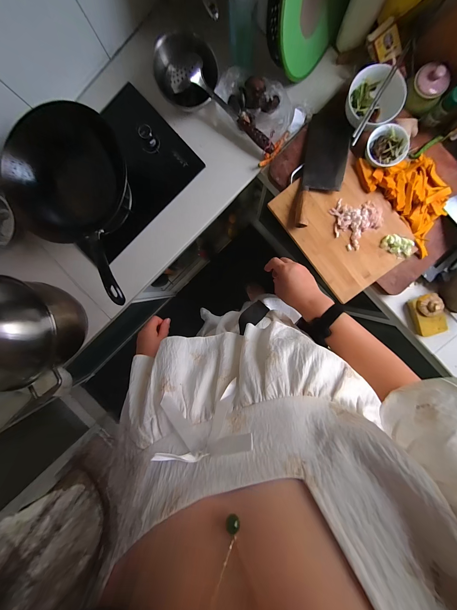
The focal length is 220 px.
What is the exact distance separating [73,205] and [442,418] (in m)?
0.759

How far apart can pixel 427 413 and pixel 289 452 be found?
100mm

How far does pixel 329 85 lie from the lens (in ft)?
1.907

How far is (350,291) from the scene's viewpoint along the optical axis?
596 mm

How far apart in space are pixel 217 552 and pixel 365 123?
752mm

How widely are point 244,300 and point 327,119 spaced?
1.024 m

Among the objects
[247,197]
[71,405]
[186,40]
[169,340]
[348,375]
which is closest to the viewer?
[348,375]

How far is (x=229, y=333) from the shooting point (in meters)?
0.332

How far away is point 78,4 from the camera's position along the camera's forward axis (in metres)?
0.501

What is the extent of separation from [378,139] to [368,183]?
0.355 ft

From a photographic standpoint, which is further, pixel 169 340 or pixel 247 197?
pixel 247 197

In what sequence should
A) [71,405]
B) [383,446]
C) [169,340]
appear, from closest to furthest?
[383,446], [169,340], [71,405]

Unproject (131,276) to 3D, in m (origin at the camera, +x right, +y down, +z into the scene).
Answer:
(-0.293, -0.087, 0.669)

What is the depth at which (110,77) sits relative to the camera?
63.2 cm

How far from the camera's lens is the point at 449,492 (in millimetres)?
125

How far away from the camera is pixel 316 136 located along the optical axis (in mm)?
577

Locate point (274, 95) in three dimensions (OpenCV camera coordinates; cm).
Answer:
(11.9, -53.9, 56.7)

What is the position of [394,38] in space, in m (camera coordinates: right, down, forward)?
(0.392, -0.628, 0.522)

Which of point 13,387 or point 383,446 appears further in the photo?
point 13,387

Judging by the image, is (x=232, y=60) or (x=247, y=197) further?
(x=247, y=197)

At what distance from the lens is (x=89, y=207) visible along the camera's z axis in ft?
1.886

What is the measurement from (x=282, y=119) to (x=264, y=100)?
65 millimetres

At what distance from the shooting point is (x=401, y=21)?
52.1 centimetres
